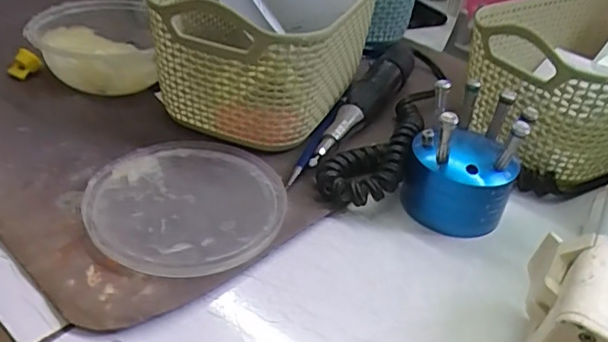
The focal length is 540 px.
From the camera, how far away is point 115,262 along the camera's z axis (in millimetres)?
257

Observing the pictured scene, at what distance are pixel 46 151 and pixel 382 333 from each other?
8.89 inches

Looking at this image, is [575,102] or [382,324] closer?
[382,324]

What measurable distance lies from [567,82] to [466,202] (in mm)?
89

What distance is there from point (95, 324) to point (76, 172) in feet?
0.368

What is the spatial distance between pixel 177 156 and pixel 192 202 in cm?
4.5

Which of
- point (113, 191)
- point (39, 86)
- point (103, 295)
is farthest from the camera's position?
point (39, 86)

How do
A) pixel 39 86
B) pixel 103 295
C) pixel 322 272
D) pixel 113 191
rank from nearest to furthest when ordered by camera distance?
1. pixel 103 295
2. pixel 322 272
3. pixel 113 191
4. pixel 39 86

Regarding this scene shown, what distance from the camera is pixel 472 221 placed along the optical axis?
0.295 meters

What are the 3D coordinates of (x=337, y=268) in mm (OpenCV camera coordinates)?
(17, 49, 272)

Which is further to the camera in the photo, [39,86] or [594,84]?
[39,86]

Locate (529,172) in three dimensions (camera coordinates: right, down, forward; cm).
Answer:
(14.1, 0.1, 33.9)

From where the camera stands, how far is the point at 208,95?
32.5cm

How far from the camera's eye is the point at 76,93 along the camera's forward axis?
381 mm

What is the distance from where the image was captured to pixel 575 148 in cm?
32.2

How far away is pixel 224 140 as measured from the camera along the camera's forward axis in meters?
0.338

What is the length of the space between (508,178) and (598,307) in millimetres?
111

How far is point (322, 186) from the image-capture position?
31.0 cm

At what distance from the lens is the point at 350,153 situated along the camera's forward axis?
329 millimetres

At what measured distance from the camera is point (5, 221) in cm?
27.0

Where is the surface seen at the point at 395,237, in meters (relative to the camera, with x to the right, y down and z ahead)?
(0.050, 0.036, 0.295)

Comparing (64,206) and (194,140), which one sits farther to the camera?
(194,140)

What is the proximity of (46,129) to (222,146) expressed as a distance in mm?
113
